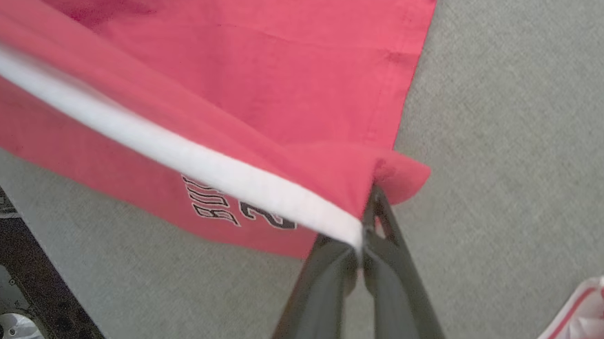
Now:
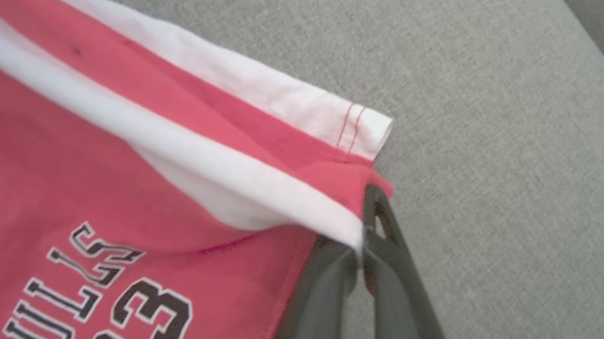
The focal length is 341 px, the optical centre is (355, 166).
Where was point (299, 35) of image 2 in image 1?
out of view
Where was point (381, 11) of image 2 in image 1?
out of view
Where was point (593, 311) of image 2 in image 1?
[572, 59]
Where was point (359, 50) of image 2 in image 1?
out of view
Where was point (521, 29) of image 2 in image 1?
out of view
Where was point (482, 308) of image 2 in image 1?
[489, 59]
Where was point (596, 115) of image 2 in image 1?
out of view
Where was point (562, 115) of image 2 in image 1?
out of view
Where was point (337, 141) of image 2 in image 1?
out of view
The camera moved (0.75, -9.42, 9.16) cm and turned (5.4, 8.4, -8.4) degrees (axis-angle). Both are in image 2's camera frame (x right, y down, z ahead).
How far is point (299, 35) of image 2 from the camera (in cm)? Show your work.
Match in image 1: out of view, so can't triangulate
Estimated depth: about 14.9 cm
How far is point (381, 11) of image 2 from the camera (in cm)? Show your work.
Match in image 1: out of view, so can't triangulate
Estimated depth: about 16.1 cm
